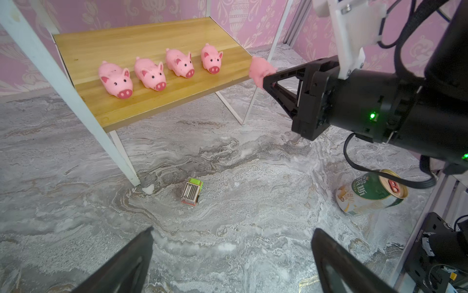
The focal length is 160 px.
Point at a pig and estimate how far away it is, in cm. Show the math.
Location: (114, 76)
Edges: (111, 94), (120, 67)
Size in pixels = sqrt((120 - 111)^2 + (94 - 67)^2) = 28 px
Real size: about 3.5 cm
Distance from the camera = focal length * real size / size in pixels = 160 * 3.5 / 28 = 20.0 cm
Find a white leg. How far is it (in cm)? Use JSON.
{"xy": [41, 58], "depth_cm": 11.8}
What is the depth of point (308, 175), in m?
0.41
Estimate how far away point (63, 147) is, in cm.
32.8
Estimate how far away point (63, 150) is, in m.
0.33
